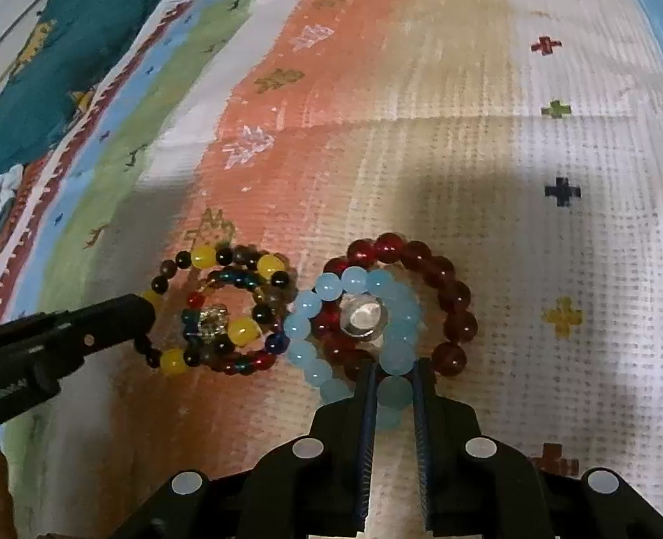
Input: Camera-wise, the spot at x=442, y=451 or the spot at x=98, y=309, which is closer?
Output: spot at x=442, y=451
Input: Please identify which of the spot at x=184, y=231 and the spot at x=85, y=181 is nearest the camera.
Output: spot at x=184, y=231
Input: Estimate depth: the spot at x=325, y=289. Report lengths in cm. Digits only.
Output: 16
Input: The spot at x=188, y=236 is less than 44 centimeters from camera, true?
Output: yes
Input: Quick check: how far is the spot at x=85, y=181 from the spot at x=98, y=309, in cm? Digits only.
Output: 28
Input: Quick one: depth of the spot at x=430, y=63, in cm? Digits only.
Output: 22
